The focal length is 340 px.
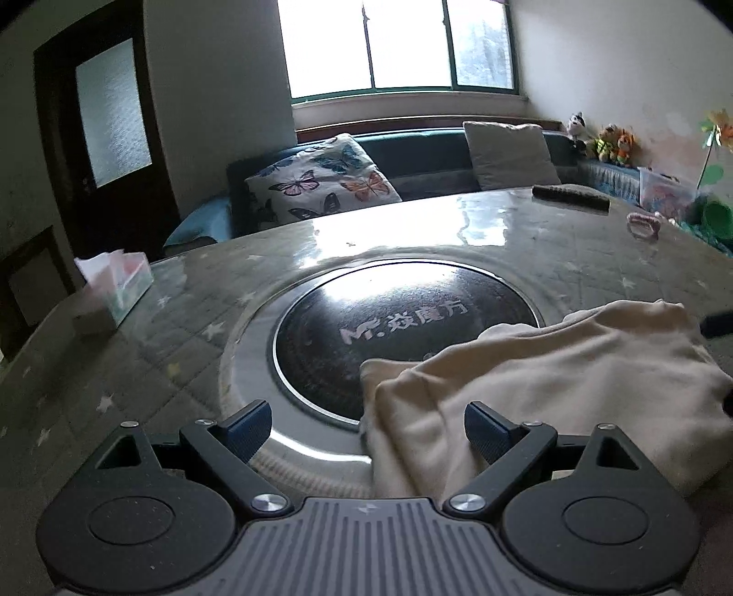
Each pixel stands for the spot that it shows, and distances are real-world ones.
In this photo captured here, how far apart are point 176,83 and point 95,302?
1732 mm

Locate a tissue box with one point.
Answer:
(114, 286)

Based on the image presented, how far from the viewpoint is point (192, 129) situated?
144.4 centimetres

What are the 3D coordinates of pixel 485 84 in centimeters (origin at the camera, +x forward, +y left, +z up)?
(223.9, -99.2, 202.9)

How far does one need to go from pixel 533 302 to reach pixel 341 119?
2.338 m

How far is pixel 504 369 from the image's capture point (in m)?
0.198

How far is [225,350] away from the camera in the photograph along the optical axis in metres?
0.279

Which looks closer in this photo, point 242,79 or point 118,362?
point 118,362

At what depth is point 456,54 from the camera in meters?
2.067

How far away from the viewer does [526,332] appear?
21.7 centimetres

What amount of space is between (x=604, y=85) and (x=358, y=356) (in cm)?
253.0

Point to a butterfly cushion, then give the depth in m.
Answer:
(320, 184), 1.422 m

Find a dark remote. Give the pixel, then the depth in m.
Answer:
[570, 196], 0.540 m

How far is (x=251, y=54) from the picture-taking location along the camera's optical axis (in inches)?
51.55

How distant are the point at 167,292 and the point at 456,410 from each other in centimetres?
39.0

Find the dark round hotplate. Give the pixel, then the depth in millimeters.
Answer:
(394, 326), 287 millimeters

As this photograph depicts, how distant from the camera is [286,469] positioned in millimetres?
177

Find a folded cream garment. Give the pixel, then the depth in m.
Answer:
(549, 376), 0.180 m

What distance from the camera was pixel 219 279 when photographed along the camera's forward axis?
1.333ft

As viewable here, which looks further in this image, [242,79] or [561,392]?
[242,79]

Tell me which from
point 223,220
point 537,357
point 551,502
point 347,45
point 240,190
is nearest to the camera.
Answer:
point 551,502

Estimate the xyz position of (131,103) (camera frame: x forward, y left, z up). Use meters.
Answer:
(1.433, 1.511, 1.409)
